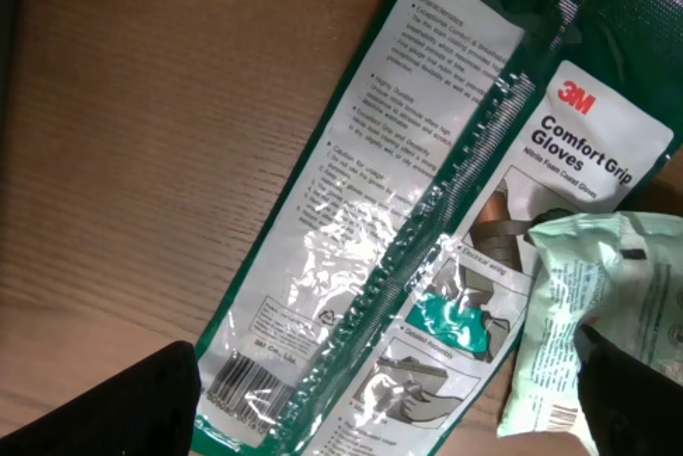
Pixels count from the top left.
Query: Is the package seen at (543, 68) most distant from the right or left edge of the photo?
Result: Left
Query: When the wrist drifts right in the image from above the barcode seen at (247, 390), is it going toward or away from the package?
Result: Toward
